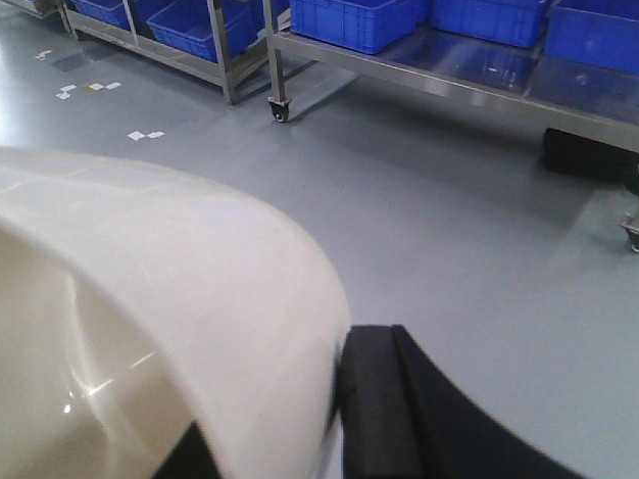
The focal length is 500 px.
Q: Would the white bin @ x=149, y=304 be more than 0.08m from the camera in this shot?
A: yes
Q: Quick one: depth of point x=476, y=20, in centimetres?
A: I'd say 176.1cm.
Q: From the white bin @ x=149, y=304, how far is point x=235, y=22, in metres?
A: Approximately 2.253m.
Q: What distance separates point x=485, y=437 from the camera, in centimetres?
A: Approximately 8.2cm.
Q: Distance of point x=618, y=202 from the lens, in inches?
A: Estimated at 64.2in.
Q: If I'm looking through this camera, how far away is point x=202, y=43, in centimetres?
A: 209.2cm.
